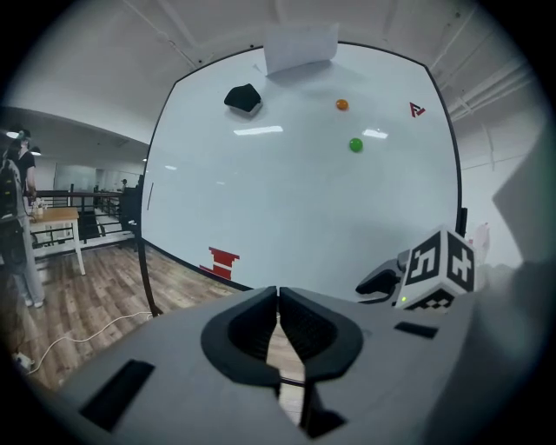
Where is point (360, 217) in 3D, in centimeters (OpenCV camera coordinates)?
(17.9, -1.1, 26.0)

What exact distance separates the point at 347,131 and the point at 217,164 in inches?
13.95

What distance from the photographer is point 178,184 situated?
1.283 ft

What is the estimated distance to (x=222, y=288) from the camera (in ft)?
4.794

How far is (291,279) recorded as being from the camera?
1.010 feet

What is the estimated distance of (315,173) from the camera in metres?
0.279

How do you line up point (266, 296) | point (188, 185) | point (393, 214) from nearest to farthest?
point (266, 296) < point (393, 214) < point (188, 185)

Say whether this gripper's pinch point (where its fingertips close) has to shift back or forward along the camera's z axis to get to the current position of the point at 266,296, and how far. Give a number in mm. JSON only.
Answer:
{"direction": "back", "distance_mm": 21}

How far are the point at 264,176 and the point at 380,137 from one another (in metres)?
0.301

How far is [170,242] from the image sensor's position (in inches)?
16.53

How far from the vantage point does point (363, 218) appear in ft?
0.847

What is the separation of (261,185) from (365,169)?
24.6 cm

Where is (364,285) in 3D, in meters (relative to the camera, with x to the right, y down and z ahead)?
(0.167, 0.122, 0.214)

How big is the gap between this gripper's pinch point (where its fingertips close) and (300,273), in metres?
0.208

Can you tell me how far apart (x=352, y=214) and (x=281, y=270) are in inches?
8.30

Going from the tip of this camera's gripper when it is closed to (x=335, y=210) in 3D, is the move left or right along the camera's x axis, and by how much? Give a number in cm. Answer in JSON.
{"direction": "right", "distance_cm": 11.8}

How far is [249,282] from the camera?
338 mm

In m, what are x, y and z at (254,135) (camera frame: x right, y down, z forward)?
(-0.064, -0.234, 0.309)

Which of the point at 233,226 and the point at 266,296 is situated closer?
the point at 266,296

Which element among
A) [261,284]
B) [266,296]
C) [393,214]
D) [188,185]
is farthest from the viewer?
[188,185]

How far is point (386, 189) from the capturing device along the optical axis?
0.788 feet

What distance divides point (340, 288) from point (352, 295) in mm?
37

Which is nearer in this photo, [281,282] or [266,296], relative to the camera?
[266,296]

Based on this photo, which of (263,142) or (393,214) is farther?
(263,142)

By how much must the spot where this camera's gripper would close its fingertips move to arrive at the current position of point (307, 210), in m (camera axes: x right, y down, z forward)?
(0.058, -0.081, 0.179)

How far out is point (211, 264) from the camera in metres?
0.369

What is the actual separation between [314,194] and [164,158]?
0.603m
